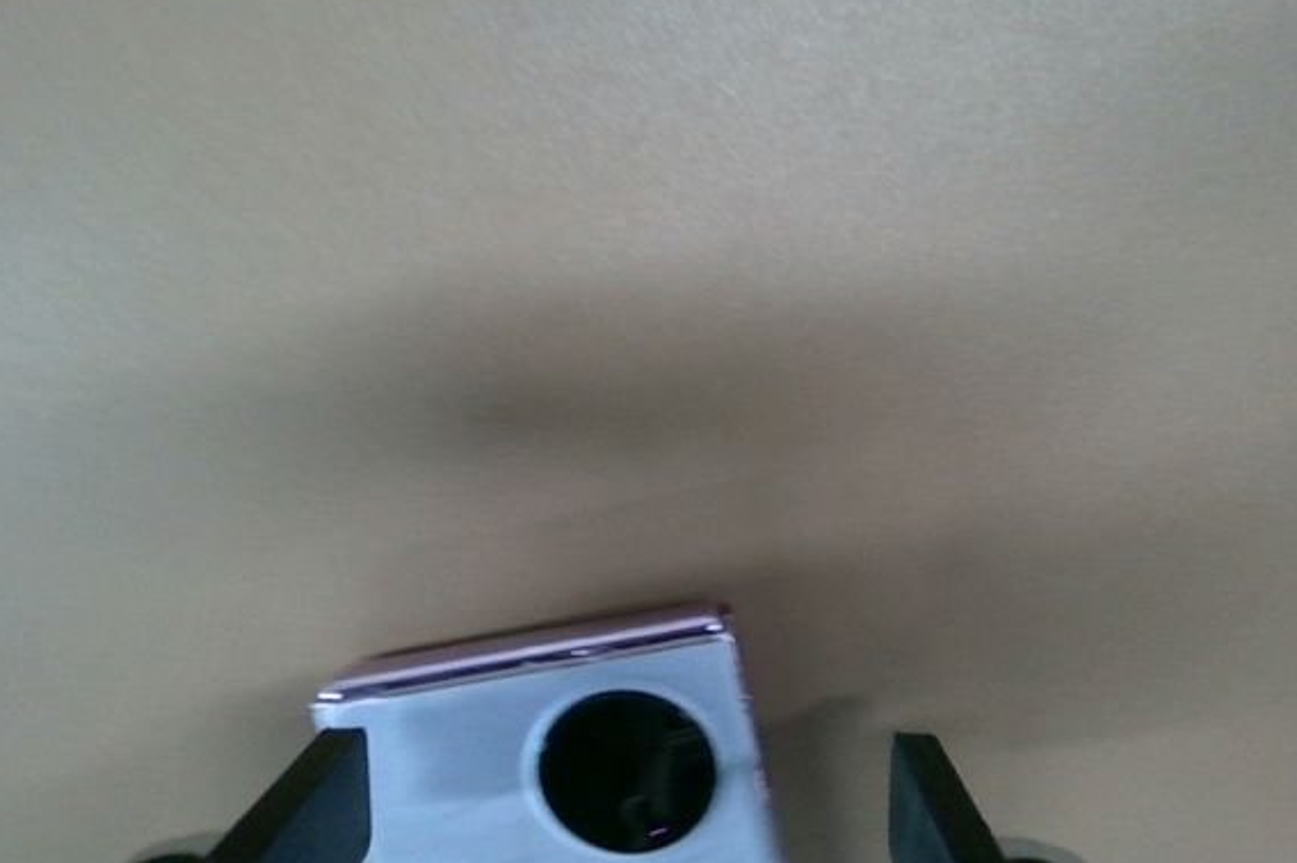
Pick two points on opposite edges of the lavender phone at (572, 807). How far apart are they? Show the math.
Physical size ≈ 6.9 cm
Opposite edges: (373, 842), (760, 775)
Size in the image = √((760 − 373)² + (842 − 775)²) = 393 px
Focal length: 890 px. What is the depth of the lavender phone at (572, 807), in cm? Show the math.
Distance = focal length × physical size ÷ size in the image = 890 × 6.9 ÷ 393 = 15.6 cm
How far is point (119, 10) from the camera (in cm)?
14.0
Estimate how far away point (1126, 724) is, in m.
0.16
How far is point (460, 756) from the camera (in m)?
0.15
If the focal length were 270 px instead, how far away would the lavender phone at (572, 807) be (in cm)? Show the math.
Distance = focal length × physical size ÷ size in the image = 270 × 6.9 ÷ 393 = 4.7 cm
